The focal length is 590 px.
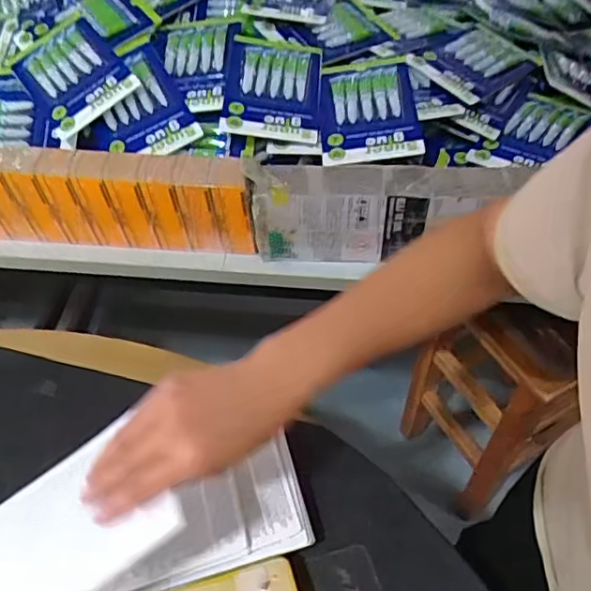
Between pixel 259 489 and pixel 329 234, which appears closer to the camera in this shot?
pixel 259 489

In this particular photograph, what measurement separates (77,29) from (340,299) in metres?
0.547

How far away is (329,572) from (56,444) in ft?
0.953

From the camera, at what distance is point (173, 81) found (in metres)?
0.718

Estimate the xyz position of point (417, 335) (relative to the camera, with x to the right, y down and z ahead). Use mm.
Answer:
(94, 31, 450)

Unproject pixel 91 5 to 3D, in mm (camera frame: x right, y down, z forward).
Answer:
(-273, -389, 784)

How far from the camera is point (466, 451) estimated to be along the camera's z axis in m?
1.172

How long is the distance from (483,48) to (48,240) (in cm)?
61.4

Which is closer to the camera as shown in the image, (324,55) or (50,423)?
(50,423)

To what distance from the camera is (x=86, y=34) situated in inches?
29.30

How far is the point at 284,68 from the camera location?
720mm

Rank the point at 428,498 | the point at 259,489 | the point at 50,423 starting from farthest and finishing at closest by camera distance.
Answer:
1. the point at 428,498
2. the point at 50,423
3. the point at 259,489

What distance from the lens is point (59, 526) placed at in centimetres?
39.9

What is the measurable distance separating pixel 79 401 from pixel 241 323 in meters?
1.040

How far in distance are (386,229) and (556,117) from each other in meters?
0.281

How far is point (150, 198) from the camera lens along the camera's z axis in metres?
0.639

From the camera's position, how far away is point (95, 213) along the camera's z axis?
67.1cm

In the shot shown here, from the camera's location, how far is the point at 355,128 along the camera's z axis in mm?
679

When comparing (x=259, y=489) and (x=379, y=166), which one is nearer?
(x=259, y=489)

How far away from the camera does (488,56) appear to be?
0.768 metres

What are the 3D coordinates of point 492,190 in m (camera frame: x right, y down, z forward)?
(0.203, -0.107, 0.602)

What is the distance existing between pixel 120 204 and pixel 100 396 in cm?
21.2

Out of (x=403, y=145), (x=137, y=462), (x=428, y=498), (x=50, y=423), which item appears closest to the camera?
(x=137, y=462)
